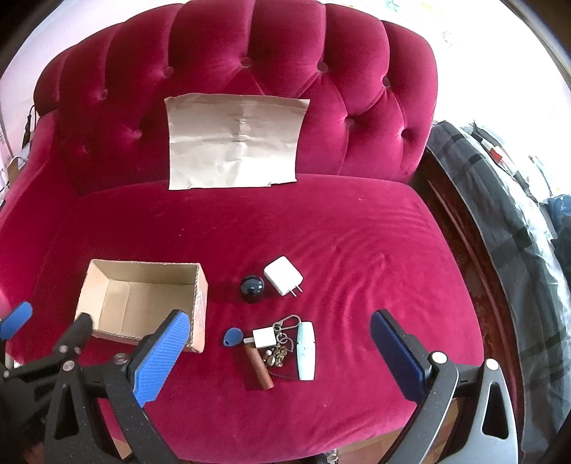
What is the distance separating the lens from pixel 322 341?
311mm

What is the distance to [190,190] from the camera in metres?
0.453

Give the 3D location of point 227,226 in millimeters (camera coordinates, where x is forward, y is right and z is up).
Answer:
(405, -103, 37)

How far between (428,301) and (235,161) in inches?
19.62

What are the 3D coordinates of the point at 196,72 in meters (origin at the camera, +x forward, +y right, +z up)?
(0.318, -0.175, 0.353)

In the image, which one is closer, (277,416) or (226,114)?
(277,416)

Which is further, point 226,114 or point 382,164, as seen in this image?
point 382,164

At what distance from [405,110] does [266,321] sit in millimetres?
581

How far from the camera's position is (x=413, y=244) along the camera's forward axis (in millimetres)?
409

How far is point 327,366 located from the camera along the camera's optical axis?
291mm

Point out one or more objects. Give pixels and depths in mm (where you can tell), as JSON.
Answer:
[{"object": "dark plaid blanket", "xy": [500, 221]}, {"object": "pale blue-white stick", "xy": [307, 350], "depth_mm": 285}, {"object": "creased brown paper sheet", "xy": [236, 141], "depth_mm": 428}, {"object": "blue key fob", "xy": [233, 336], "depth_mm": 307}, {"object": "white charger plug", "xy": [283, 276], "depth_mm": 332}]

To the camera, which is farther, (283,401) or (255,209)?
(255,209)

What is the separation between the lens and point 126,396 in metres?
0.043

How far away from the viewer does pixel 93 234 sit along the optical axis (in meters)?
0.377

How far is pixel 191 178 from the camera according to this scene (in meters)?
0.449

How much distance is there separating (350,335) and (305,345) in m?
0.081

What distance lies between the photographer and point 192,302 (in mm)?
324

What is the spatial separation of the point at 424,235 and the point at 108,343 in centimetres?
68.3
